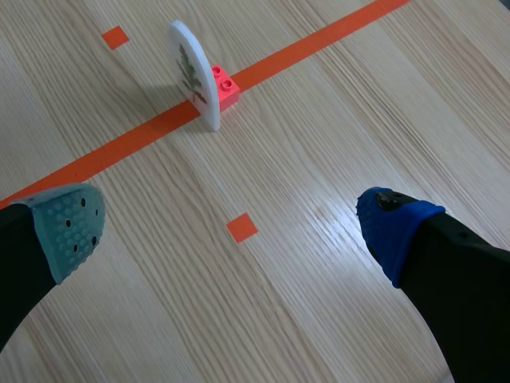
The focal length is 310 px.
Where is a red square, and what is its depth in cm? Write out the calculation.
Pixel: (115, 37)
Edges: (106, 42), (124, 32)
Size in the image = √((124 - 106)² + (42 - 32)²) = 21 px
Actual size ≈ 1.9 cm
Distance from the camera = focal length · actual size / size in the image = 310 · 1.9 / 21 = 28.0 cm
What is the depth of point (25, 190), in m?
0.250
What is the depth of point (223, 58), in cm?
30.0
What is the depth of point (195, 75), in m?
0.224
